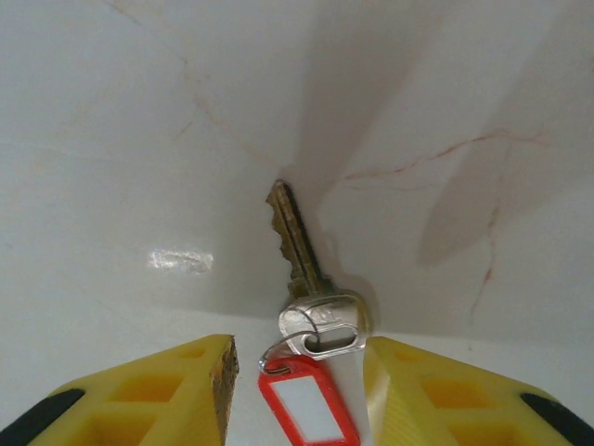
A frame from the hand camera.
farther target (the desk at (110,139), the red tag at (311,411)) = red tag
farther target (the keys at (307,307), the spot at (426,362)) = keys at (307,307)
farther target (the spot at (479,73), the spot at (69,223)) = spot at (69,223)
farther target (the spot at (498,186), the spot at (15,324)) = spot at (15,324)
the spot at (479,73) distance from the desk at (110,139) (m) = 0.087
